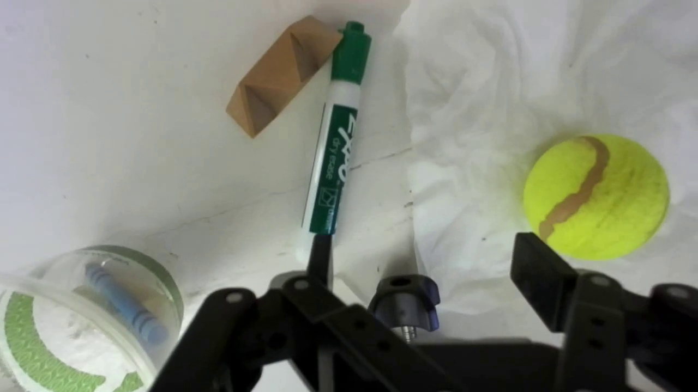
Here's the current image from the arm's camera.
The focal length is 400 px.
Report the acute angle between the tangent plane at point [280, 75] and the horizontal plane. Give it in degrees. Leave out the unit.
2
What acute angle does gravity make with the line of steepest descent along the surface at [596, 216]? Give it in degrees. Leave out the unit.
58
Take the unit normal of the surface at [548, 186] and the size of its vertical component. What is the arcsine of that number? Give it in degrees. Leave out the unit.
13
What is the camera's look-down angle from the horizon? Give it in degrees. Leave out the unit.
79
